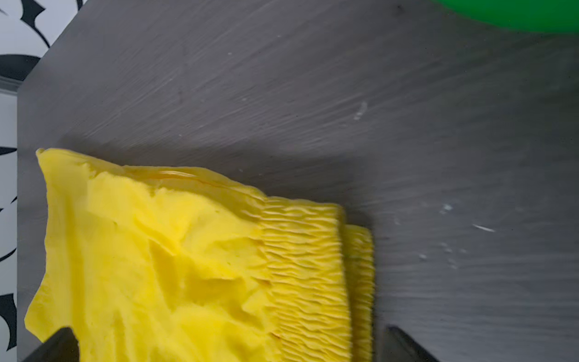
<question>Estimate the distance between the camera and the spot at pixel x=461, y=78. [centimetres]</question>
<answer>18.6 cm</answer>
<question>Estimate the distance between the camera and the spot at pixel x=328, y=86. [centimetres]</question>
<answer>22.6 cm</answer>
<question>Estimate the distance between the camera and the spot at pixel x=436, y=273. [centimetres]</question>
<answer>19.1 cm</answer>
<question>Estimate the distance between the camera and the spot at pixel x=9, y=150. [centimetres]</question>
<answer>65.4 cm</answer>
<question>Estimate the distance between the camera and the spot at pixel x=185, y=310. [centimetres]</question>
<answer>24.6 cm</answer>
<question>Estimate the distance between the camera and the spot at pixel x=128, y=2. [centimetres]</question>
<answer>37.4 cm</answer>
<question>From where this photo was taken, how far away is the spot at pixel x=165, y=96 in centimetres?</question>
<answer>32.4 cm</answer>
